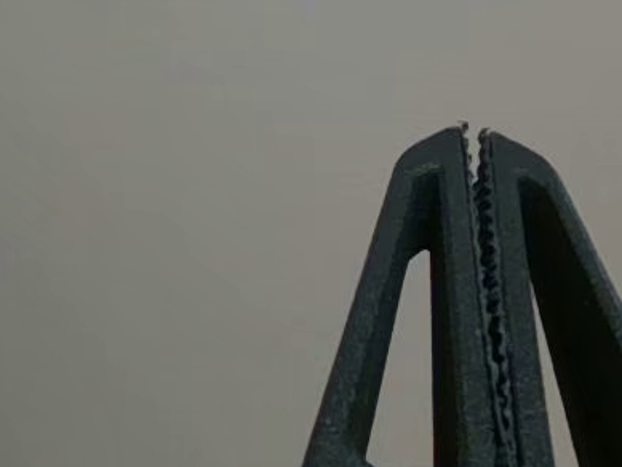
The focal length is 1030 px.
Prompt: the depth at the spot at <362, 15> (cm)? Use a full sentence.
Response: The spot at <362, 15> lies at roughly 48.4 centimeters from the camera.

Prompt: What's the distance to the spot at <226, 183> from the camera position (cm)? Use a full sentence.
Response: The spot at <226, 183> has a depth from the camera of 55.6 centimeters.

Prompt: From where this photo was taken, how far away is the spot at <119, 131> (cm)? Use a full sentence.
Response: Judging by eye, the spot at <119, 131> is 54.1 centimeters from the camera.

Prompt: Depth of the spot at <215, 370> from the viewer (cm)? Use a full sentence.
Response: The range from the camera to the spot at <215, 370> is 64.7 centimeters.

Prompt: At what distance from the camera does the spot at <43, 155> appear (cm)? Use a full sentence.
Response: The distance from the camera to the spot at <43, 155> is 55.5 centimeters.

Prompt: Is the spot at <43, 264> less than 30 centimeters out from the lens? Answer yes or no.
Response: No

